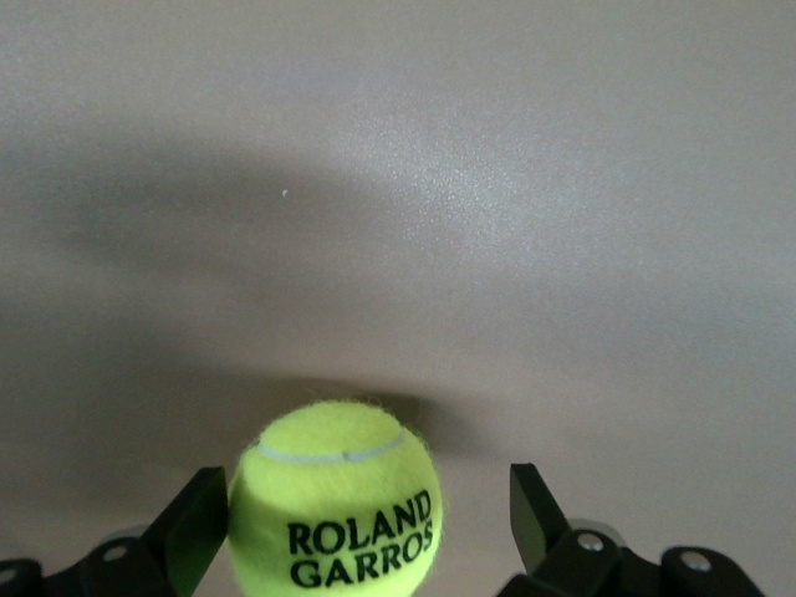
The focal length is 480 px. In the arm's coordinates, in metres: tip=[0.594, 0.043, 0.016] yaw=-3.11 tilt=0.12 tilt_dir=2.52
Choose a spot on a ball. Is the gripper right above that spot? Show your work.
Ball: at (336, 496)
Going straight down, the gripper lands at: (369, 475)
Gap right in the image ≈ -0.010 m
Gap up in the image ≈ 0.017 m, ignoring height (the point only appears below the landing spot because of the viewpoint)
Image right, in the arm's axes = (cos(yaw), sin(yaw)) = (cos(-3.11), sin(-3.11)) = (-1.000, -0.032)
Image up, in the arm's axes = (-sin(yaw), cos(yaw)) = (0.032, -1.000)
Move = gap right × image right + gap up × image up = -0.010 × (-1.000, -0.032) + 0.017 × (0.032, -1.000) = (0.011, -0.017) m
Target = tip + move = (0.594, 0.043) + (0.011, -0.017) = (0.605, 0.026) m
Length of the move = √(0.011² + (-0.017)²) = 0.02025 m
Lined up (within 0.02 m)? 0.02025 ≥ 0.02, so no
